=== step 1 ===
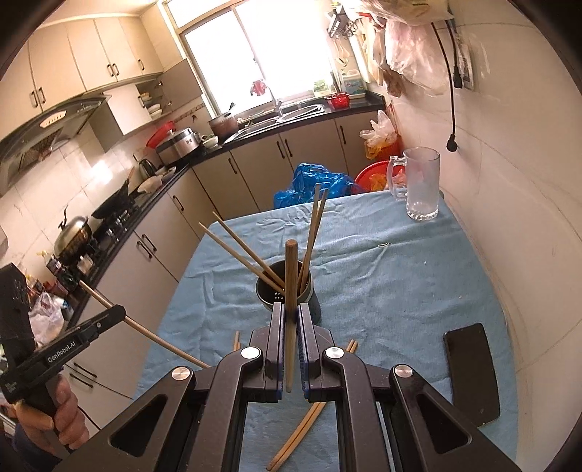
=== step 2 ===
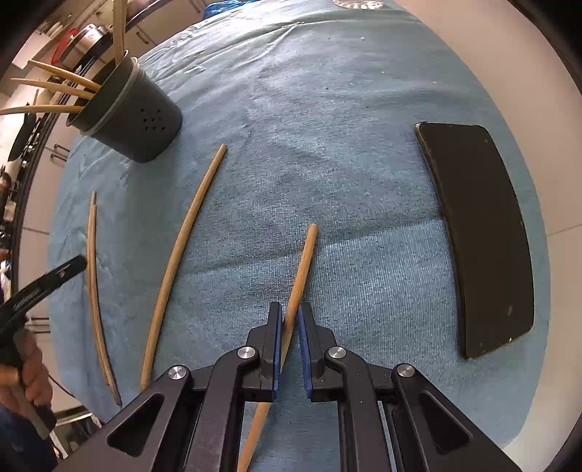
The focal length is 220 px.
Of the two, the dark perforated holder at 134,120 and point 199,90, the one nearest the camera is the dark perforated holder at 134,120.
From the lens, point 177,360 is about 5.6 inches away.
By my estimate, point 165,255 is 6.2 inches from the camera.
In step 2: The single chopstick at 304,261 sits 5.1 inches from the camera.
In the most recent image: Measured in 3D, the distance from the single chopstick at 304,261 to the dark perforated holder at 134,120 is 7.0 inches.
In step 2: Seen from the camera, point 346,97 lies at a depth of 5.6 inches.
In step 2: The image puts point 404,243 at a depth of 4.7 inches.
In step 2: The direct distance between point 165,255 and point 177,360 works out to 3.3 inches.
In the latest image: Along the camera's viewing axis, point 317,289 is 5.0 inches out.
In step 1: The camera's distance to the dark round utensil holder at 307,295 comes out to 11.8 inches.
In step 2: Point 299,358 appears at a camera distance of 4.9 inches.
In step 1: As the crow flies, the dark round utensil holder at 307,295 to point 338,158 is 50.7 inches.
